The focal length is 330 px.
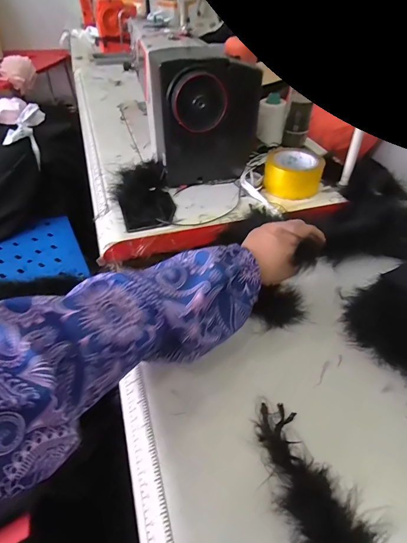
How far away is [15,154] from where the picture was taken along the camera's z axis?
39.68 inches

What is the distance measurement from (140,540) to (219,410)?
0.123 meters

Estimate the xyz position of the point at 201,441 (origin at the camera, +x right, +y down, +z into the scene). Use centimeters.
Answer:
(-0.2, 16.2, 31.4)

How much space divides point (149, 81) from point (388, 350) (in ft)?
1.855

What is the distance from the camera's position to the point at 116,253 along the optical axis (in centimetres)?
53.3

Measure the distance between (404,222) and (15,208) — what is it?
3.339ft

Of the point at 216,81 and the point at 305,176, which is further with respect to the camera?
the point at 305,176

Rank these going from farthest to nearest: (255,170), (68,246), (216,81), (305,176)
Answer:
(68,246) → (255,170) → (305,176) → (216,81)

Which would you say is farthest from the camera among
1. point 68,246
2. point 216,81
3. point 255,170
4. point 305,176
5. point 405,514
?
point 68,246

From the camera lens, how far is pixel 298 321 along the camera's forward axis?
41.3 cm

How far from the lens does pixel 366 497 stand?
0.913 ft

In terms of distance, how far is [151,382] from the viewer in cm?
34.7

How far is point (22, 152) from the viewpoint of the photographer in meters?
1.016

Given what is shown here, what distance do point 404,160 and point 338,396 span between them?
927mm

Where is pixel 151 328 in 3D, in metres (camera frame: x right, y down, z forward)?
(-0.045, 0.050, 0.286)

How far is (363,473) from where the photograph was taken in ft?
0.962

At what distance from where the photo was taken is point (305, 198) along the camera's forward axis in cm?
63.8

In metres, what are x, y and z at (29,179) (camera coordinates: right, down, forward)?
(-0.541, -0.287, 1.021)

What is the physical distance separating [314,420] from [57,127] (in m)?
1.124

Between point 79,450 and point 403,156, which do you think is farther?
point 403,156

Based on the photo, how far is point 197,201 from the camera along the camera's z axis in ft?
2.016

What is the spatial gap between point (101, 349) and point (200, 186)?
47.1cm
